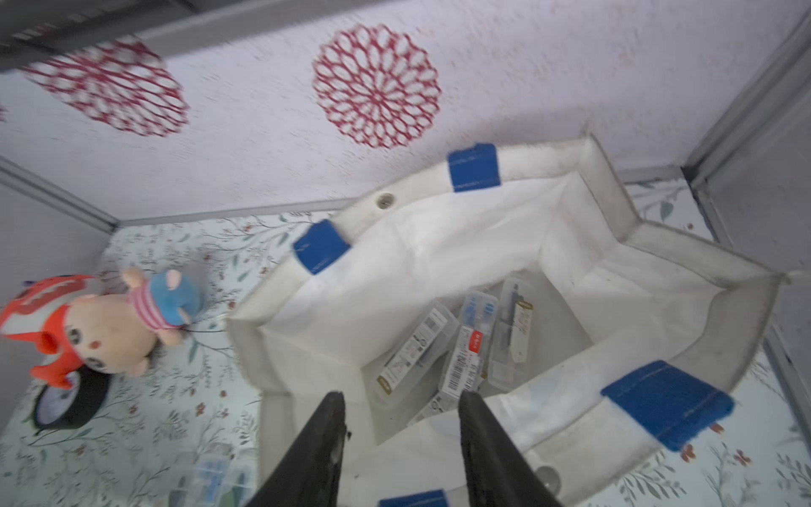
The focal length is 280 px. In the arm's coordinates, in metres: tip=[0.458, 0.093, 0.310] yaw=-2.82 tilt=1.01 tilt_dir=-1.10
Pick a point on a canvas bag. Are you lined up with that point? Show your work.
Canvas bag: at (649, 296)
Spot straight below the gripper: (447, 418)
Error right in the picture: about 0.155 m
Error up in the picture: about 0.074 m
Picture right, in the arm's axes = (cos(yaw), sin(yaw)) = (cos(-2.82), sin(-2.82)) = (-0.949, -0.316)
Picture up, in the arm's axes = (-sin(yaw), cos(yaw)) = (0.316, -0.949)
Move = error right * picture right + error up * picture up = 0.155 * (-0.949, -0.316) + 0.074 * (0.316, -0.949) = (-0.124, -0.119) m
Goal = tip + move = (0.458, 0.093) + (-0.124, -0.119) = (0.334, -0.026) m
Distance to move = sqrt((-0.124)^2 + (-0.119)^2) = 0.172 m
Lined up (within 0.02 m)? 0.172 >= 0.02, so no
